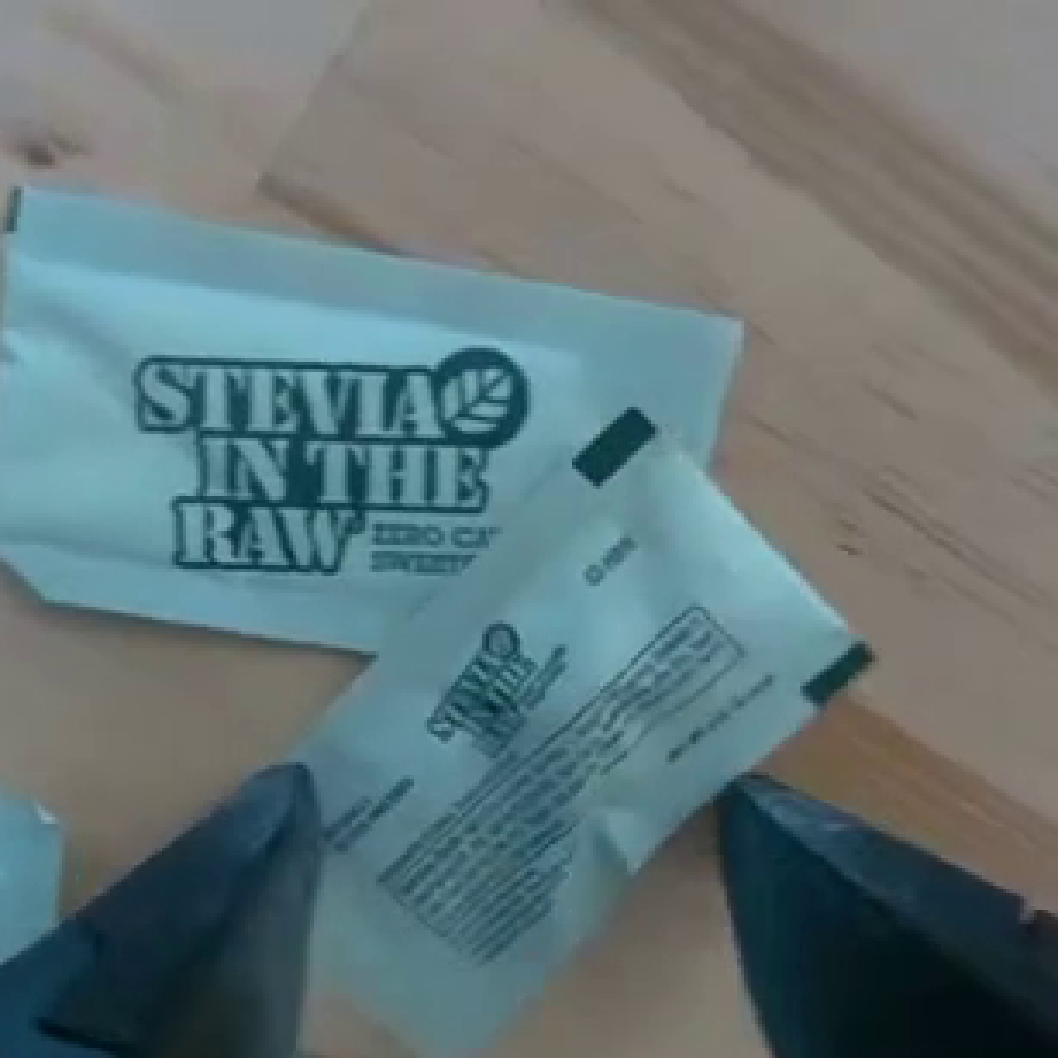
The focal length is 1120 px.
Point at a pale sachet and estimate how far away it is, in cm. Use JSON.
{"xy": [287, 408], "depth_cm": 9.6}
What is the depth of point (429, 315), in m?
0.093
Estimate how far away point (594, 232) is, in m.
0.092
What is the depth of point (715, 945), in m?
0.111
